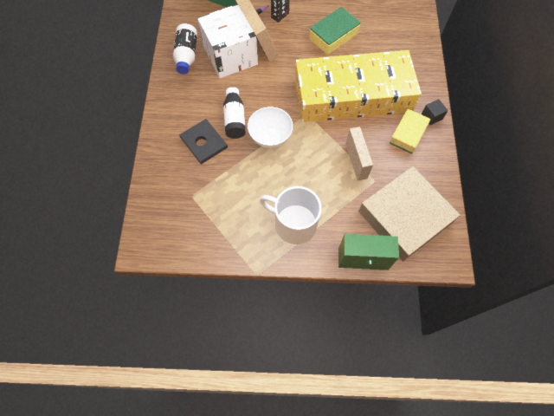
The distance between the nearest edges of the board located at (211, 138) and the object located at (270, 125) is 5.8 cm.
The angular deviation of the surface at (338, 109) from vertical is 0°.
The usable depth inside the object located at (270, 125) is 4.5 cm.
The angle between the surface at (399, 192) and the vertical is 90°.
